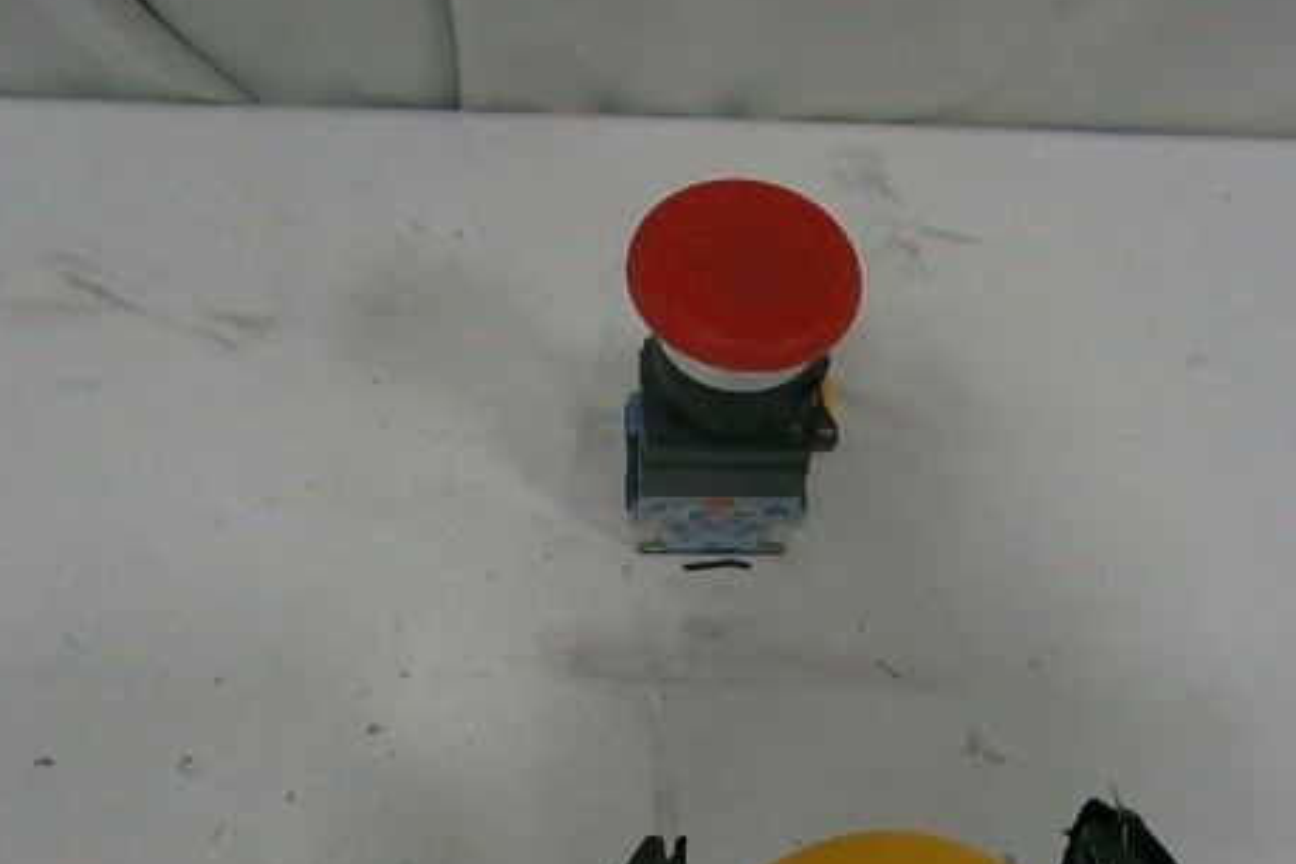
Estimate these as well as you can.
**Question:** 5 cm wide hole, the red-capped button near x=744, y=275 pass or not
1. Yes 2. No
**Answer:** 1. Yes

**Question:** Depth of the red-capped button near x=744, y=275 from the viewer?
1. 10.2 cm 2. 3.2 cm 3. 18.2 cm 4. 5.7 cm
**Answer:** 3. 18.2 cm

